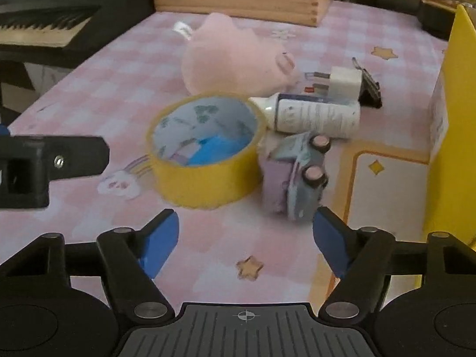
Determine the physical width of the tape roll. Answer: 78 mm
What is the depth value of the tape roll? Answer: 265 mm
